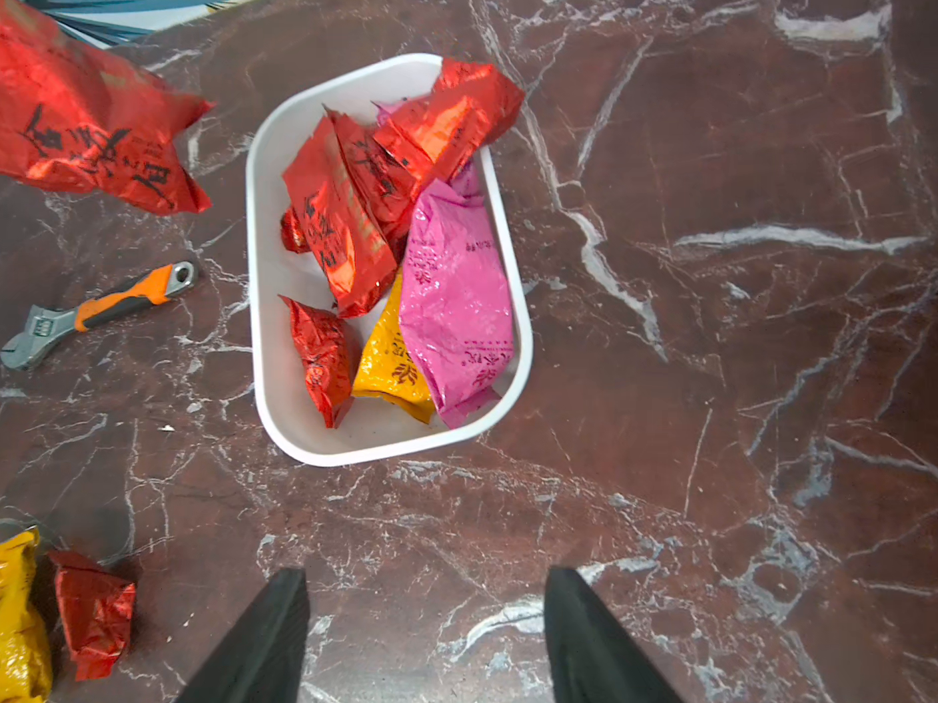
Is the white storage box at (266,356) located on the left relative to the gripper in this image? yes
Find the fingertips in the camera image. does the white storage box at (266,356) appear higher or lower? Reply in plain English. The white storage box at (266,356) is higher in the camera image.
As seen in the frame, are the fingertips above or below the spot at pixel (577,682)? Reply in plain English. In the frame, the fingertips are above the spot at pixel (577,682).
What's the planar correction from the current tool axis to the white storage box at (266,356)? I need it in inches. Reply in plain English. Shift 3.8 in left and 1.8 in down.
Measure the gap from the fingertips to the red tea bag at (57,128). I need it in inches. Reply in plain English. About 7.2 in straight-line.
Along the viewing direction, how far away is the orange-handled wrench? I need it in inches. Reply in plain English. About 15.2 in from the camera.
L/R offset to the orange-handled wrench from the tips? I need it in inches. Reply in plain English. I'd say 11.1 in left.
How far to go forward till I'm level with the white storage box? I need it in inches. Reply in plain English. I'd say 7.0 in.
